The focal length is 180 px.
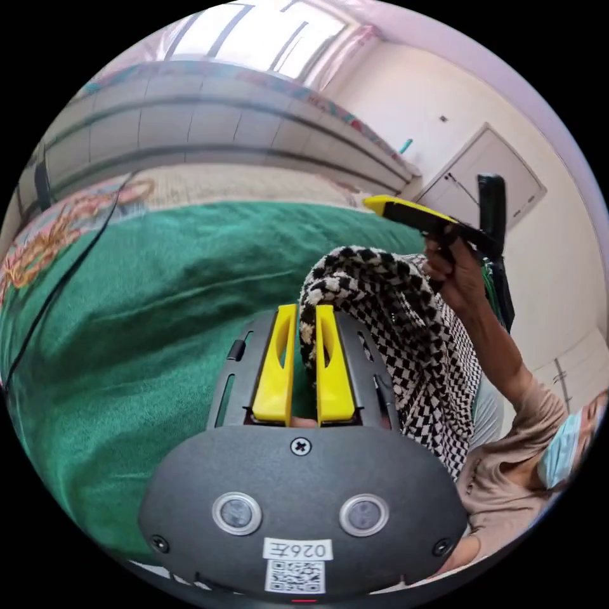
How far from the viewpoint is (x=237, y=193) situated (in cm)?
33.2

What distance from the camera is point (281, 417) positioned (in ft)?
0.203

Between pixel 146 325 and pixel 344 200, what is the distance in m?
0.675

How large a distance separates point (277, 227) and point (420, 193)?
291.9 centimetres

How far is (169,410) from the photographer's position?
132 mm

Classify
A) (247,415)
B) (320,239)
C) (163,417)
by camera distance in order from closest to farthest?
(247,415) < (163,417) < (320,239)

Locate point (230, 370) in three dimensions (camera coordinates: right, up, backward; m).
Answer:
(-0.036, -0.029, -0.076)

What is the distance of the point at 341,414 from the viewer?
0.063 metres

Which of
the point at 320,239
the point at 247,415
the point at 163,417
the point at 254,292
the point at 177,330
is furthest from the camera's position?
the point at 320,239

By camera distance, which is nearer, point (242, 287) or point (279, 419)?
point (279, 419)

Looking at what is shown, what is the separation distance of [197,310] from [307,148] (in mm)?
1330

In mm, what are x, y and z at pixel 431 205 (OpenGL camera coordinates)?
(1843, 1515, -1983)

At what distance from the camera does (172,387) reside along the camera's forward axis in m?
0.146

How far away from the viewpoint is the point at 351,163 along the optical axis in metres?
1.266

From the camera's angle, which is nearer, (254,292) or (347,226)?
(254,292)

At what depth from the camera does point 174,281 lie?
175 millimetres

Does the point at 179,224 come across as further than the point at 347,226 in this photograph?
No

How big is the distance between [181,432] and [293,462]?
0.546 feet

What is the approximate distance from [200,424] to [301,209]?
413mm

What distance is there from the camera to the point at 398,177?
5.974 feet

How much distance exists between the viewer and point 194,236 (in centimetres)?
21.0

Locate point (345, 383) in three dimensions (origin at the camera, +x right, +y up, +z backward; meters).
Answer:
(0.017, -0.033, -0.074)

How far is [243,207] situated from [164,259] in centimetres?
18.2
